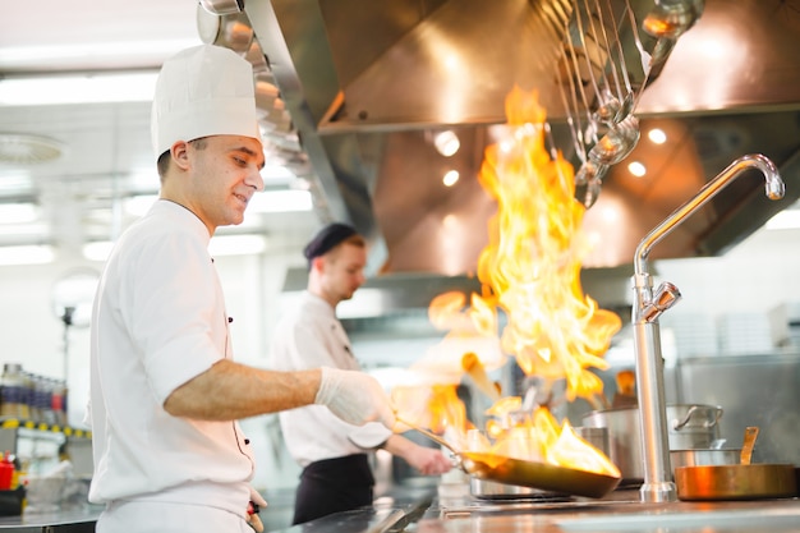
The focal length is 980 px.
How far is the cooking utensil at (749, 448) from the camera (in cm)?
209.3
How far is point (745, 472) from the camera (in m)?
1.904
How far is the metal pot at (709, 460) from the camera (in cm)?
219.1
